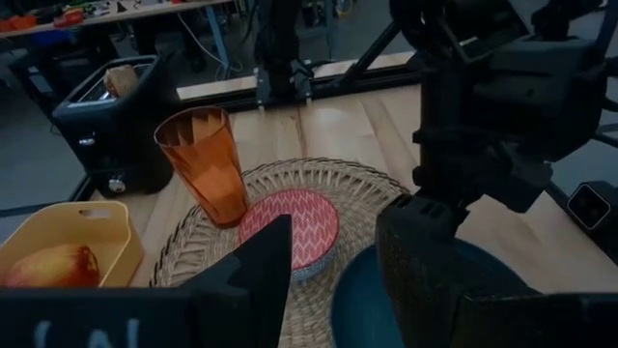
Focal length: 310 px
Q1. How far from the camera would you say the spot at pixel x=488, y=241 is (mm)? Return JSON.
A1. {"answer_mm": 395}

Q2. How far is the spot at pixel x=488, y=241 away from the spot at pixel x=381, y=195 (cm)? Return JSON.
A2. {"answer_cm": 15.0}

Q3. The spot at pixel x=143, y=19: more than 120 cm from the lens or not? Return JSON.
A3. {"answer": true}

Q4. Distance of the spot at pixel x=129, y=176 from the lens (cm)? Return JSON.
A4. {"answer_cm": 51.8}

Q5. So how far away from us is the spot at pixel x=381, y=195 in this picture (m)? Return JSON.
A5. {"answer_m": 0.467}

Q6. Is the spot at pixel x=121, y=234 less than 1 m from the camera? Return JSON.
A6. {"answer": true}

